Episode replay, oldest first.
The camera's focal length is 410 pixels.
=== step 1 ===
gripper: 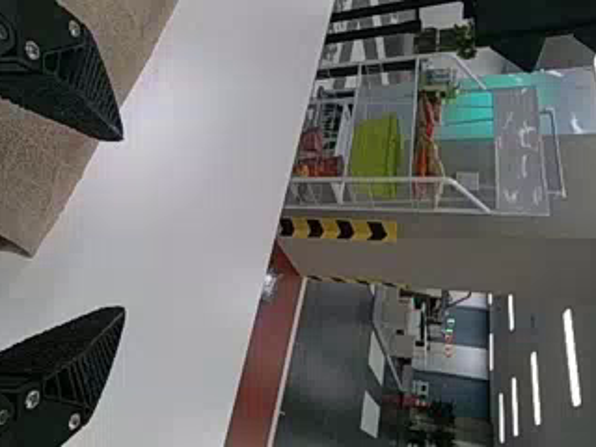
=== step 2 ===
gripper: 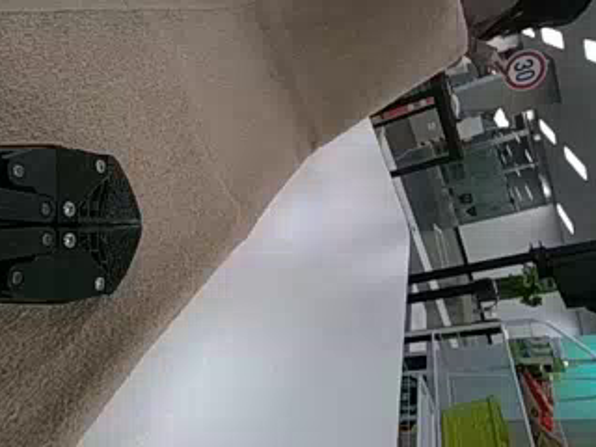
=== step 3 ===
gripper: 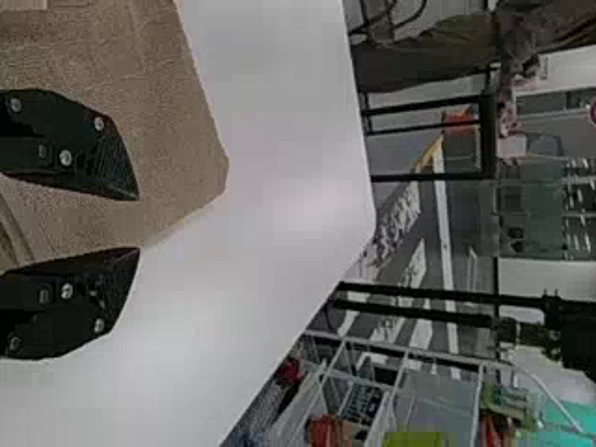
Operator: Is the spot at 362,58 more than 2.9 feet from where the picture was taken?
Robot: yes
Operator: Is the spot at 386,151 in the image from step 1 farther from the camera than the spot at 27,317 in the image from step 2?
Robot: yes
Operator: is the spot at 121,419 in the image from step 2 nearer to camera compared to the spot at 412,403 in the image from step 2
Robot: yes
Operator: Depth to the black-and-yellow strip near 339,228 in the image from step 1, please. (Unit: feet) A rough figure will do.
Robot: 8
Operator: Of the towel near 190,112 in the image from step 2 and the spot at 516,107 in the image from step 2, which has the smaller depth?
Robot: towel near 190,112 in the image from step 2
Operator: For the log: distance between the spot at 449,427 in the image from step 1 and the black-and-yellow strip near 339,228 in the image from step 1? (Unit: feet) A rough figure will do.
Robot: 36
